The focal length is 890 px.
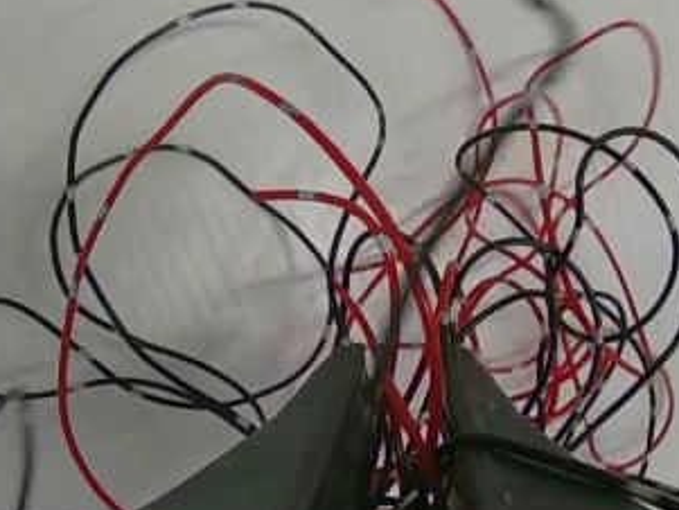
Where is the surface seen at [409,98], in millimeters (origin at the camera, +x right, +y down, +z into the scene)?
(17, -38, 217)

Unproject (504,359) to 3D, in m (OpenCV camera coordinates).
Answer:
(0.042, 0.026, 0.220)

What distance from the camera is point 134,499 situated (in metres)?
0.194

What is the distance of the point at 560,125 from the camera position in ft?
0.746

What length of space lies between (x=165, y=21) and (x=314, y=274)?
0.217 ft

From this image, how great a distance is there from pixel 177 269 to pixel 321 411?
0.313 ft

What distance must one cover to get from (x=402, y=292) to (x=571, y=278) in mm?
48

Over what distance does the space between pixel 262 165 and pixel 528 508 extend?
0.454 feet

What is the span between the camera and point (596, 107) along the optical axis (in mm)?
231

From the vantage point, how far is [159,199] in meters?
0.200

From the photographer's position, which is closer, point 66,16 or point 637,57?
point 66,16

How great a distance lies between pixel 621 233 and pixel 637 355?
3.3 centimetres

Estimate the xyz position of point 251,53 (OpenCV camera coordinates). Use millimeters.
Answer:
(-20, -47, 207)

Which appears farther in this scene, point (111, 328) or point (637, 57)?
point (637, 57)

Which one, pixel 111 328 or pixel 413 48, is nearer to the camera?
pixel 111 328

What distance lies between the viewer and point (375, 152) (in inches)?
8.42

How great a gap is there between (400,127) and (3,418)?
11.0 cm

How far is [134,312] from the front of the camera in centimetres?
19.7

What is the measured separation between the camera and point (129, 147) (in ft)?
0.652

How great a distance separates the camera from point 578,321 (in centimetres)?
22.6

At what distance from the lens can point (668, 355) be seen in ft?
0.754
